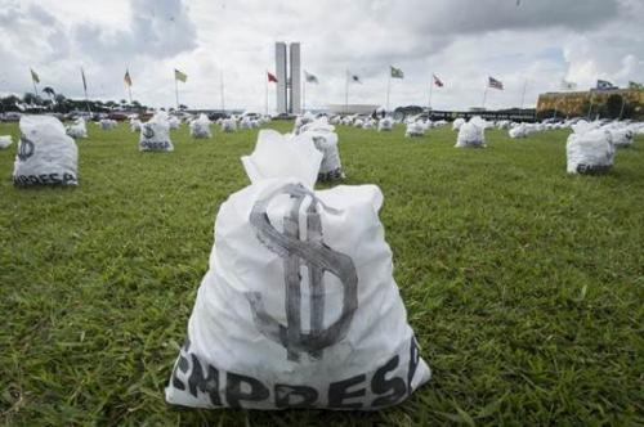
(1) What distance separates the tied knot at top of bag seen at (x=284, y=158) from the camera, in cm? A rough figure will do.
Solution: ~116 cm.
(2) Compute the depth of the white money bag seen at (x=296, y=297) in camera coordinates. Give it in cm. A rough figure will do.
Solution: ~94 cm.
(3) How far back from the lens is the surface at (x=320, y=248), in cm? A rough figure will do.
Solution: ~96 cm.
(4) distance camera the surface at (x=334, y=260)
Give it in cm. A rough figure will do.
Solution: ~96 cm.
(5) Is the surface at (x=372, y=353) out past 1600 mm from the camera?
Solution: No.
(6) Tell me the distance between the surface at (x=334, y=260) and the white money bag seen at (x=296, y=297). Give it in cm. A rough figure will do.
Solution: ~11 cm.
